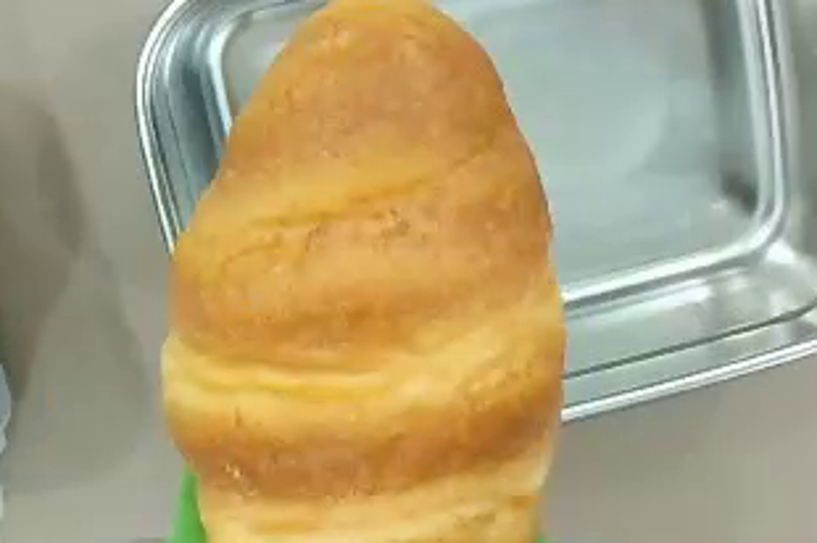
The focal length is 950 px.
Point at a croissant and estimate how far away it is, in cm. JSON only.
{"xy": [362, 362], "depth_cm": 9.9}
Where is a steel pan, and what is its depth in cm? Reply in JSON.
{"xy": [770, 151], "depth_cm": 26.9}
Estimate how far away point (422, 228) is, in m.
0.099
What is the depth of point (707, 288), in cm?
26.8
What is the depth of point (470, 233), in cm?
10.0
